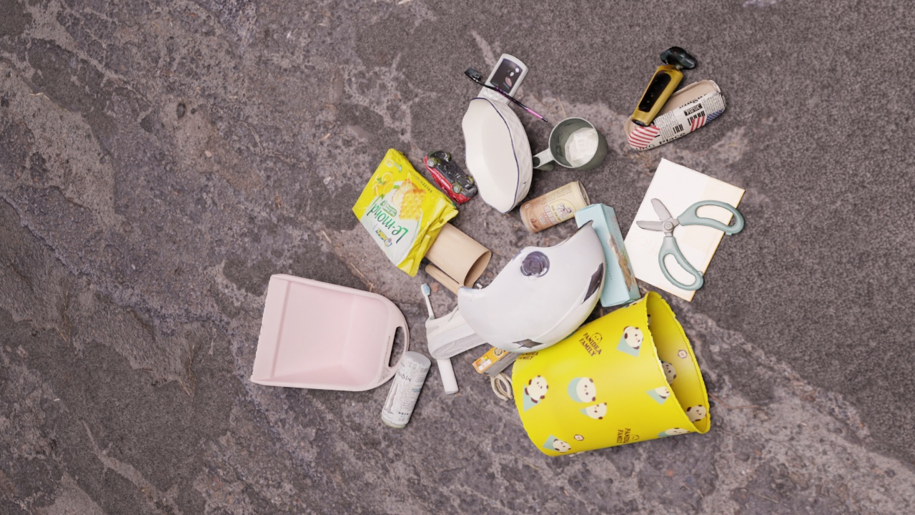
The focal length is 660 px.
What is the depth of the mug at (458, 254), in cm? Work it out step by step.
Edge pixels: (432, 244), (480, 276)
Actual span ≈ 11.1 cm
Span in the image = √((480 − 432)² + (276 − 244)²) = 58 px
Depth = focal length × actual span / span in the image = 660 × 11.1 / 58 = 126.3 cm
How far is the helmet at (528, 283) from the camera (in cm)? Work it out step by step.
Edge pixels: (469, 326), (601, 244)
Actual span ≈ 24.8 cm
Span in the image = √((601 − 469)² + (326 − 244)²) = 155 px
Depth = focal length × actual span / span in the image = 660 × 24.8 / 155 = 105.6 cm
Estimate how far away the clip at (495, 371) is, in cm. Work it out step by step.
Edge pixels: (501, 349), (502, 399)
Actual span ≈ 9.6 cm
Span in the image = √((502 − 501)² + (399 − 349)²) = 50 px
Depth = focal length × actual span / span in the image = 660 × 9.6 / 50 = 126.7 cm
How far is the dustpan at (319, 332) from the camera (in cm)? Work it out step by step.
Edge pixels: (261, 321), (407, 350)
Actual span ≈ 29.1 cm
Span in the image = √((407 − 261)² + (350 − 321)²) = 149 px
Depth = focal length × actual span / span in the image = 660 × 29.1 / 149 = 128.9 cm
